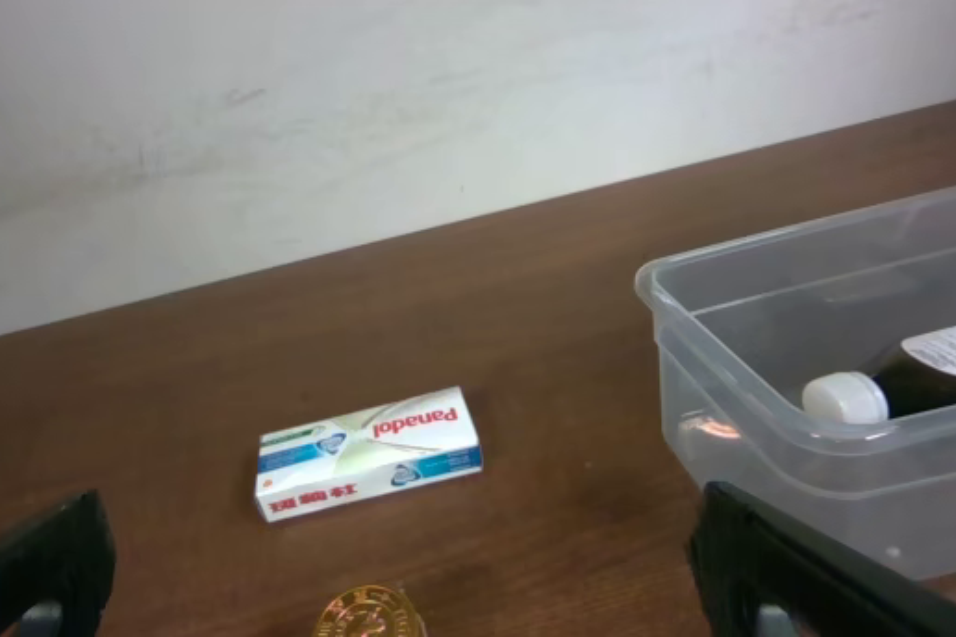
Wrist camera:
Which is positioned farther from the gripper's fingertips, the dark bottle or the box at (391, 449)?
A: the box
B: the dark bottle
B
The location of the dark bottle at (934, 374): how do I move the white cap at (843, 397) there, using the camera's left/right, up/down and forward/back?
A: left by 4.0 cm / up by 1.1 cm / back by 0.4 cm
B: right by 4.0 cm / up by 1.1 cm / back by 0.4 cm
B
